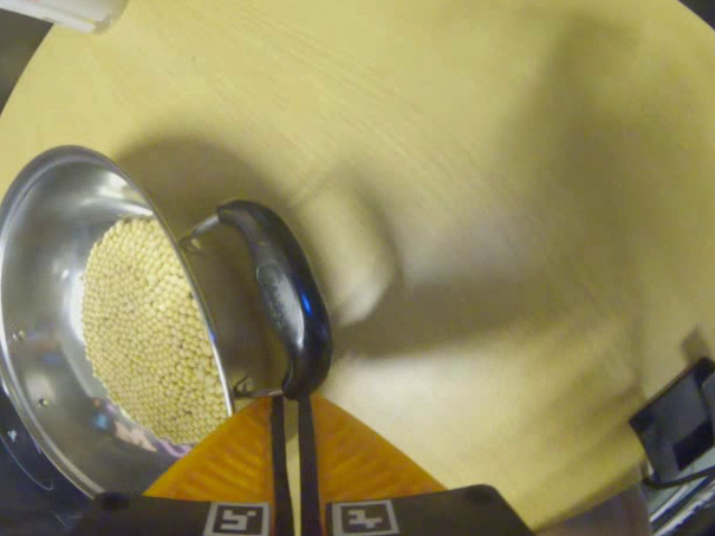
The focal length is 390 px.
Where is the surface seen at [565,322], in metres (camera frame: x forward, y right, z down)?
(0.159, 0.099, 0.030)

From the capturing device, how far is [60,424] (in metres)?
0.222

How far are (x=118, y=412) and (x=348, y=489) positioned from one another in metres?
0.255

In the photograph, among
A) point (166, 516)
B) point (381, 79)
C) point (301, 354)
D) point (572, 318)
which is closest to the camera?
point (166, 516)

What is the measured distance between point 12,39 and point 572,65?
0.619 metres

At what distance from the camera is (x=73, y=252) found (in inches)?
9.23

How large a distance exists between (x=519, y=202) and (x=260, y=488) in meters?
0.161

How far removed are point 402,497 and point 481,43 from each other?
21.6 centimetres

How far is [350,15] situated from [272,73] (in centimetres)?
6.4

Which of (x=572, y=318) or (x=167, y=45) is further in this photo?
(x=167, y=45)

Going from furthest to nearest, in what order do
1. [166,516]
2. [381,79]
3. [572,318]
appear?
[381,79], [572,318], [166,516]

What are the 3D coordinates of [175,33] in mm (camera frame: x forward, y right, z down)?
(221, -135, -212)

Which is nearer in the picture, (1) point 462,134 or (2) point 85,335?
(1) point 462,134

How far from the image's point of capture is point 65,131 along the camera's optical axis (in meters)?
0.274

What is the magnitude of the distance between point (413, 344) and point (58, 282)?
0.276m

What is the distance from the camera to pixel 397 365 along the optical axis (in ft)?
0.611

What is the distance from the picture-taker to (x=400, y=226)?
182 mm

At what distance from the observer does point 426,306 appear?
180mm

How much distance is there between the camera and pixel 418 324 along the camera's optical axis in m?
0.182

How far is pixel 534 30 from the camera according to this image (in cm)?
14.9

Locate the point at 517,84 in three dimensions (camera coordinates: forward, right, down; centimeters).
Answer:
(15.7, 8.4, -9.9)

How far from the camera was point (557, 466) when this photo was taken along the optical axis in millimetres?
161

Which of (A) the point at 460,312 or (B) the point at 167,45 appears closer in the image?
(A) the point at 460,312
